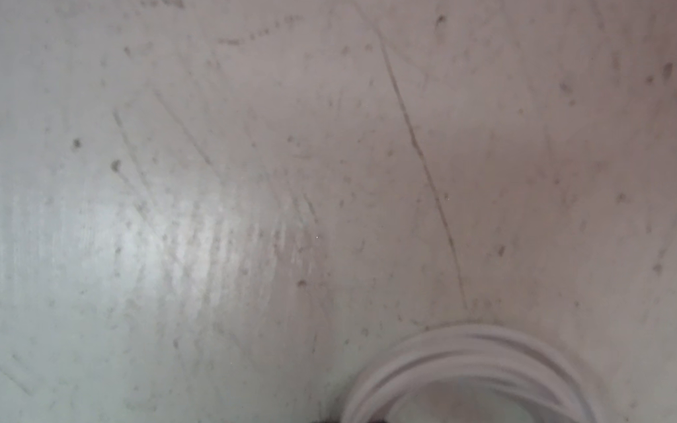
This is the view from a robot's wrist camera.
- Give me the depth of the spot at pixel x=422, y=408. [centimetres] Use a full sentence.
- The distance from the camera to the spot at pixel x=422, y=408 is 10.1 cm.
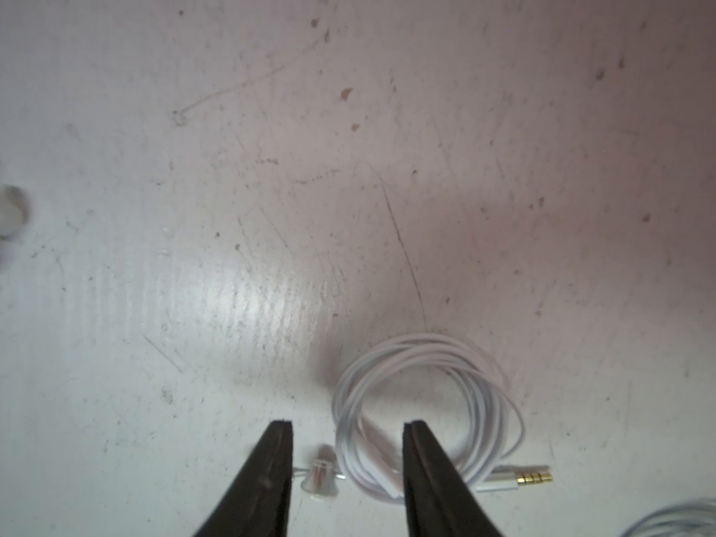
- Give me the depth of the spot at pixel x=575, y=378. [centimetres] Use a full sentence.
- The distance from the camera to the spot at pixel x=575, y=378 is 11.5 cm.
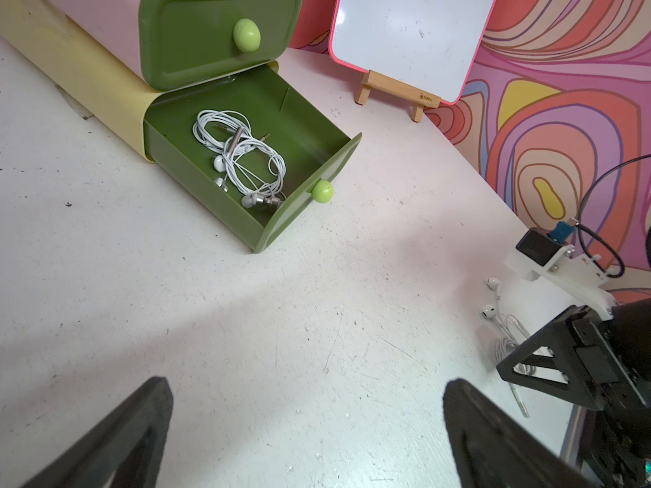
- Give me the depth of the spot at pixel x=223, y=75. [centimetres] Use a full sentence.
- The distance from the camera to the spot at pixel x=223, y=75 is 25.0 cm.
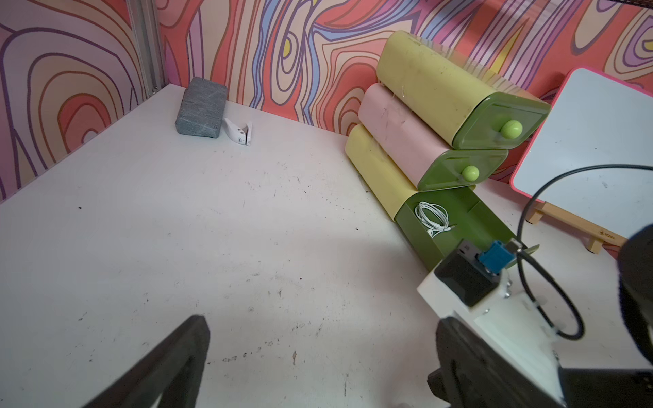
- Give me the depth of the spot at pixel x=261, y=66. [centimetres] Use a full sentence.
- The distance from the camera to the spot at pixel x=261, y=66 is 51.3 cm.
